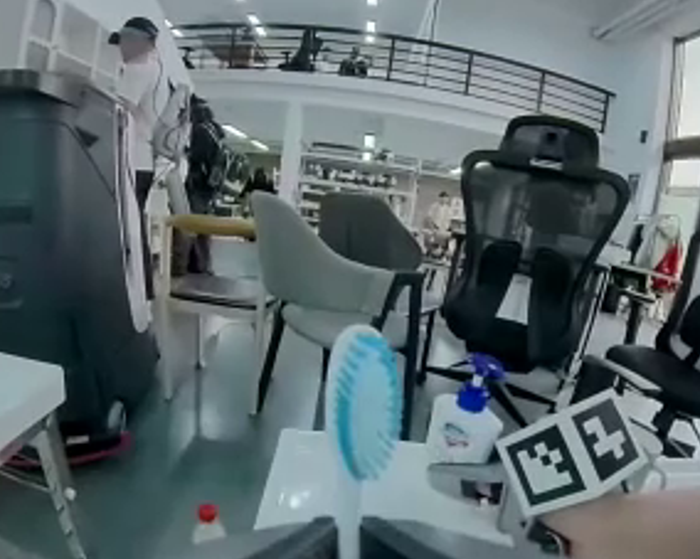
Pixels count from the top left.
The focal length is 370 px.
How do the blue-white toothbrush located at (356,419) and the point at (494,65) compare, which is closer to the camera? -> The blue-white toothbrush located at (356,419), I think.
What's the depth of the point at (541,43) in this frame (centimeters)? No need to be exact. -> Roughly 502 cm from the viewpoint.
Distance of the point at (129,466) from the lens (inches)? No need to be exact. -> About 34 in from the camera.
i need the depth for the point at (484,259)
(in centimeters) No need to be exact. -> Around 127 cm.
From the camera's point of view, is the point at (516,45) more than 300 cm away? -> yes
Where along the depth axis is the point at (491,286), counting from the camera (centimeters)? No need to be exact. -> It's about 124 cm away.
